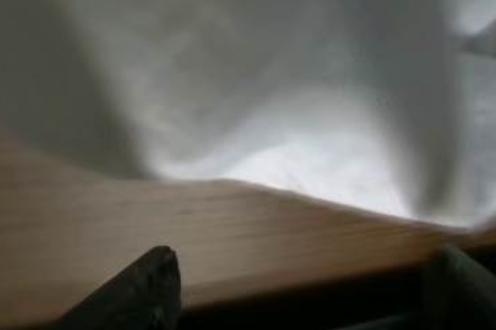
Tell me how the hand must move, in its own frame, to be at the grey garment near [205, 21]. Answer: 2.0 cm to the left, 4.8 cm up, 2.4 cm forward
